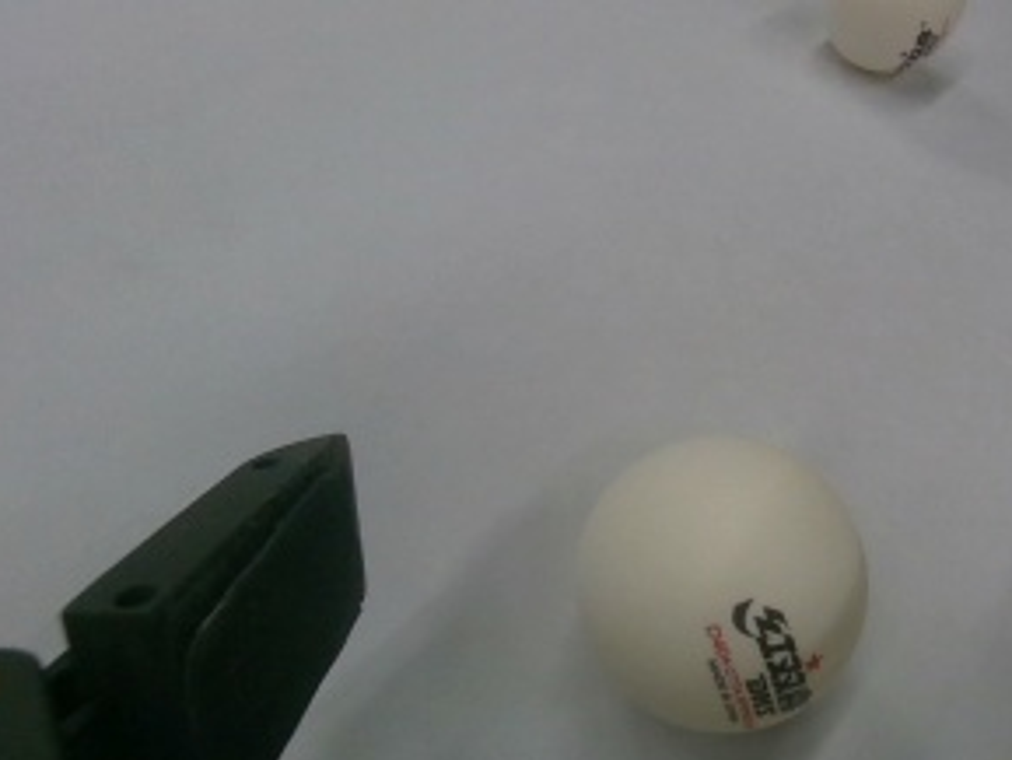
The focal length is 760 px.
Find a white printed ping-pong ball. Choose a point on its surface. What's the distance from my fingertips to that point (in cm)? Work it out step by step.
Where the fingertips would meet: at (678, 470), depth ~ 11.4 cm
White printed ping-pong ball: at (719, 551), depth ~ 9.1 cm
Ahead = object depth - fingertip depth = 9.1 - 11.4 = -2.3 cm
Right of the fingertips ~ 0.3 cm
Down from the fingertips ~ 0.8 cm
Distance = sqrt(ahead**2 + right**2 + down**2) = sqrt((-2.3)**2 + 0.3**2 + 0.8**2) = 2.5 cm
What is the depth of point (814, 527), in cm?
9.6
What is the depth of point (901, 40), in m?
0.213
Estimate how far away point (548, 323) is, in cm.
16.2
